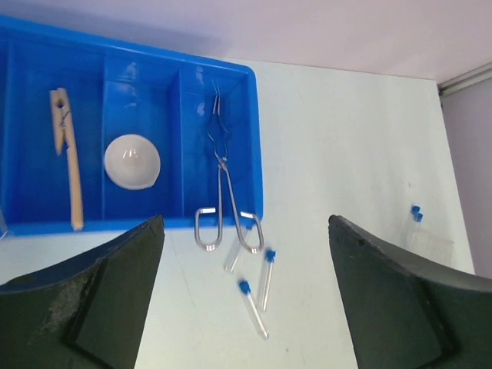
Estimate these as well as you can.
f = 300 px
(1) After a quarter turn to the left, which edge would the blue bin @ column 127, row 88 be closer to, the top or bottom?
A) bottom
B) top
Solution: A)
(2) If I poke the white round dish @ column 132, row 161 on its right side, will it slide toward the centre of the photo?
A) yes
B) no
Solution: B)
